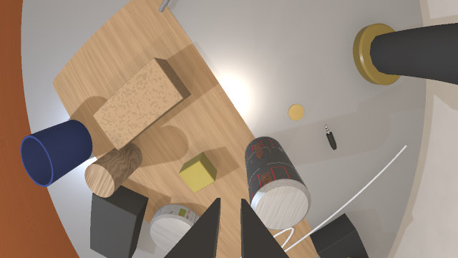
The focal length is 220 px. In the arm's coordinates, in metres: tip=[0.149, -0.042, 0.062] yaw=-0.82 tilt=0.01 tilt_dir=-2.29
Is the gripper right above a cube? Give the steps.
Cube: pixel (198, 172)
Going straight down, the gripper lands at: (232, 143)
Error right in the image ≈ -0.042 m
Error up in the image ≈ -0.029 m
Image right, in the arm's axes = (cos(yaw), sin(yaw)) = (cos(-0.82), sin(-0.82)) = (0.682, -0.731)
Image up, in the arm's axes = (-sin(yaw), cos(yaw)) = (0.731, 0.682)
Move = error right × image right + error up × image up = -0.042 × (0.682, -0.731) + (-0.029) × (0.731, 0.682) = (-0.050, 0.011) m
New position = tip + move = (0.149, -0.042) + (-0.050, 0.011) = (0.099, -0.031) m
Length of the move = √((-0.050)² + 0.011²) = 0.051 m
Lined up (within 0.02 m)? 0.051 ≥ 0.02, so no
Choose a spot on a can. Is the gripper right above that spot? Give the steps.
Can: pixel (275, 185)
Going straight down, the gripper lands at: (232, 143)
Error right in the image ≈ 0.034 m
Error up in the image ≈ 0.008 m (measured parallel to the ground, though from here the point appears below the landing spot)
Image right, in the arm's axes = (cos(yaw), sin(yaw)) = (cos(-0.82), sin(-0.82)) = (0.682, -0.731)
Image up, in the arm's axes = (-sin(yaw), cos(yaw)) = (0.731, 0.682)
Move = error right × image right + error up × image up = 0.034 × (0.682, -0.731) + 0.008 × (0.731, 0.682) = (0.029, -0.019) m
New position = tip + move = (0.149, -0.042) + (0.029, -0.019) = (0.178, -0.061) m
Length of the move = √(0.029² + (-0.019)²) = 0.035 m
Lined up (within 0.02 m)? 0.035 ≥ 0.02, so no
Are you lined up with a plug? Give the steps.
Plug: pixel (330, 138)
Going straight down, the gripper lands at: (232, 143)
Error right in the image ≈ 0.138 m
Error up in the image ≈ 0.013 m
Image right, in the arm's axes = (cos(yaw), sin(yaw)) = (cos(-0.82), sin(-0.82)) = (0.682, -0.731)
Image up, in the arm's axes = (-sin(yaw), cos(yaw)) = (0.731, 0.682)
Move = error right × image right + error up × image up = 0.138 × (0.682, -0.731) + 0.013 × (0.731, 0.682) = (0.104, -0.092) m
New position = tip + move = (0.149, -0.042) + (0.104, -0.092) = (0.253, -0.134) m
Length of the move = √(0.104² + (-0.092)²) = 0.139 m
Lined up (within 0.02 m)? 0.139 ≥ 0.02, so no
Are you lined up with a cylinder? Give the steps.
Cylinder: pixel (112, 170)
Going straight down, the gripper lands at: (232, 143)
Error right in the image ≈ -0.137 m
Error up in the image ≈ -0.014 m
Image right, in the arm's axes = (cos(yaw), sin(yaw)) = (cos(-0.82), sin(-0.82)) = (0.682, -0.731)
Image up, in the arm's axes = (-sin(yaw), cos(yaw)) = (0.731, 0.682)
Move = error right × image right + error up × image up = -0.137 × (0.682, -0.731) + (-0.014) × (0.731, 0.682) = (-0.104, 0.091) m
New position = tip + move = (0.149, -0.042) + (-0.104, 0.091) = (0.045, 0.049) m
Length of the move = √((-0.104)² + 0.091²) = 0.138 m
Lined up (within 0.02 m)? 0.138 ≥ 0.02, so no
